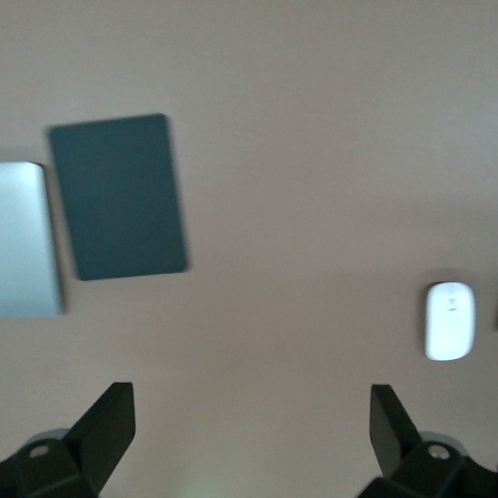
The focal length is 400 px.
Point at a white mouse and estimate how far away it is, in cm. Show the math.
Location: (450, 301)
Edge pixels: (426, 321), (474, 321)
Apparent span = 474 - 426 = 48 px
Physical span ≈ 6.3 cm
Depth = focal length * physical span / apparent span = 400 * 6.3 / 48 = 52.5 cm
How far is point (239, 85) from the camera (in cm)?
49.8
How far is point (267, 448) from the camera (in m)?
0.604
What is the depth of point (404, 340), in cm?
56.5
